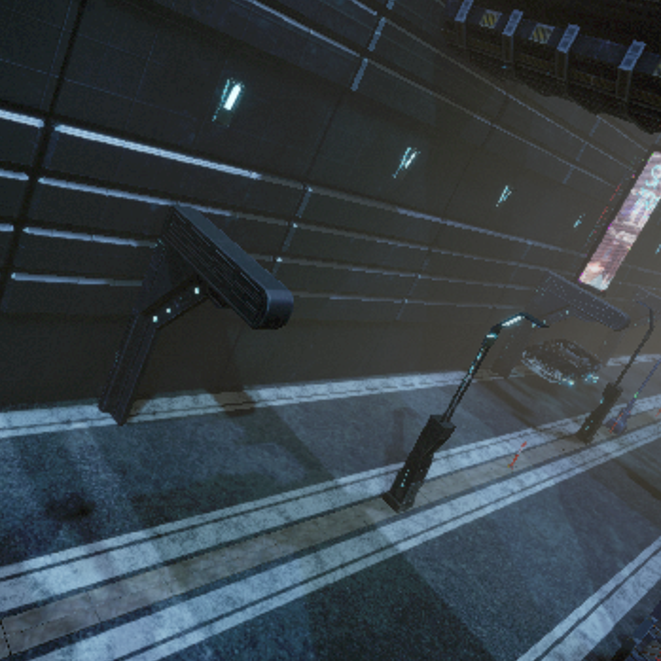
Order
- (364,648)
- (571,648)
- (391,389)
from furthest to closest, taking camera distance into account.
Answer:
(391,389) → (571,648) → (364,648)

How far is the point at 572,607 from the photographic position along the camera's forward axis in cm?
1482

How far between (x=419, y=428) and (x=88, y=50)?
1408cm

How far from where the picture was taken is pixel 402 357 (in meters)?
21.7

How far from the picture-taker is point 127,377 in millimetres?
13134

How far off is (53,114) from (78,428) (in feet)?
20.9

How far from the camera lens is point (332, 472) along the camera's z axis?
15.3 metres

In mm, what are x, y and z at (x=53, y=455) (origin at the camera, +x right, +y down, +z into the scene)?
(-5271, 2304, 11825)

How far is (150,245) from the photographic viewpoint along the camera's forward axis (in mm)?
12073

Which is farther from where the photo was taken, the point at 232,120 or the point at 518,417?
the point at 518,417

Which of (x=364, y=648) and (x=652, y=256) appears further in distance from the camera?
(x=652, y=256)

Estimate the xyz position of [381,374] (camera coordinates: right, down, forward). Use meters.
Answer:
(1.78, 1.39, 21.58)

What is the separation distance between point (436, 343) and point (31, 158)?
16251 millimetres

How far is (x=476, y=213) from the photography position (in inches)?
772

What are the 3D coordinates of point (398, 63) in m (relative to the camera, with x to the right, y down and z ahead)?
(1.59, -6.25, 13.46)

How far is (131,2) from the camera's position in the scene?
9.30 meters

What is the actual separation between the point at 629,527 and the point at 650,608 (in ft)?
12.0

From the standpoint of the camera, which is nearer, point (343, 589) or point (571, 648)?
point (343, 589)

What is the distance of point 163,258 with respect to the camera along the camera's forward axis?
11.9 meters

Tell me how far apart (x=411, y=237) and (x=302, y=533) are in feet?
29.0

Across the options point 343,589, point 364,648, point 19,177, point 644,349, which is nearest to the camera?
point 19,177

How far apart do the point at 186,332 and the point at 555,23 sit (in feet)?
34.7

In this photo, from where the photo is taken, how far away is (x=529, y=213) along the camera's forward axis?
21898mm
